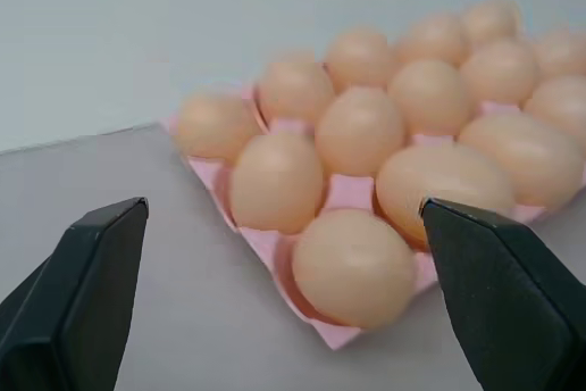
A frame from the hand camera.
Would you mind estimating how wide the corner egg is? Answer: approximately 4.4 cm
